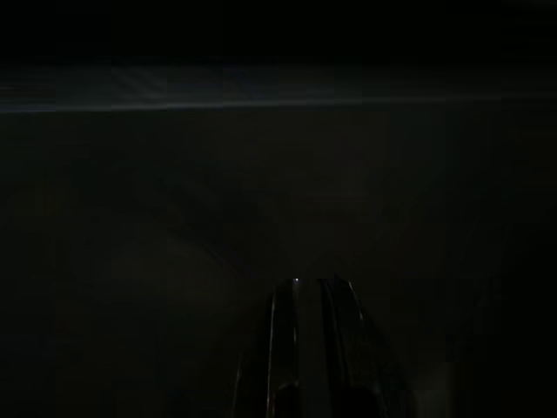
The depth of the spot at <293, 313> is 8.6cm.
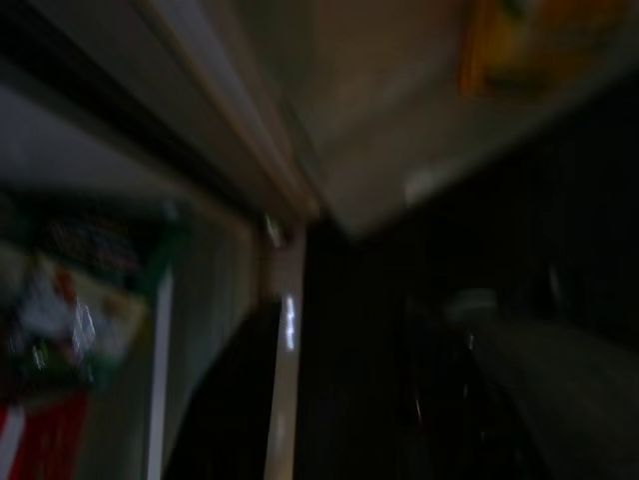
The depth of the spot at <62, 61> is 17.9cm.
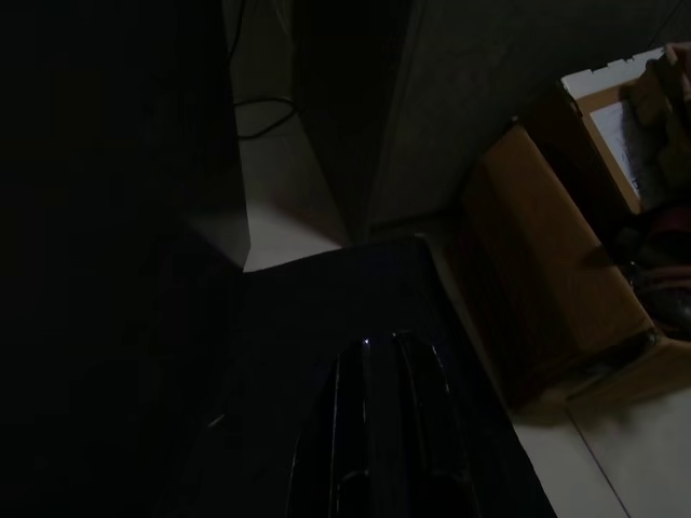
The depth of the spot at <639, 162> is 52.4cm.
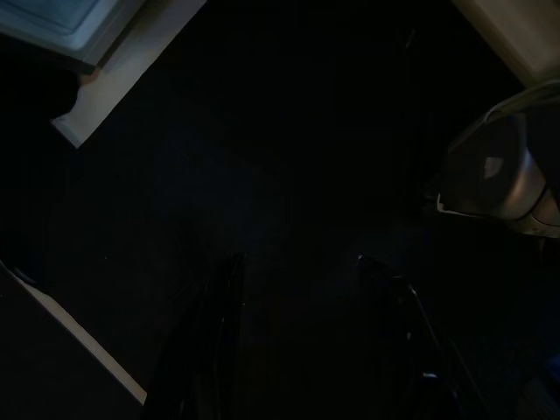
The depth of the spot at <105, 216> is 53.6cm.
